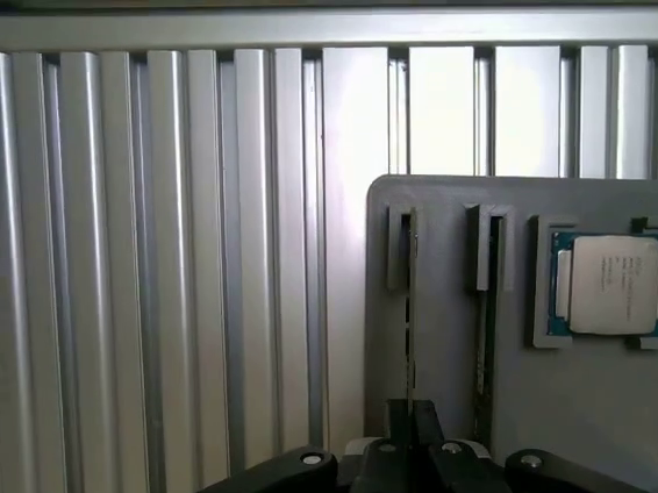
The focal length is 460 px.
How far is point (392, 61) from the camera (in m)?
0.214
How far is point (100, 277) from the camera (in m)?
0.214
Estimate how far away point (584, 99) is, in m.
0.211
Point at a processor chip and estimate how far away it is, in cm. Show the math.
Pixel: (610, 277)
Endpoints: (610, 333), (611, 235)
Size in pixels = sqrt((611 - 610)**2 + (333 - 235)**2) = 98 px
True size ~ 4.2 cm
Depth = focal length * true size / size in pixels = 460 * 4.2 / 98 = 19.7 cm
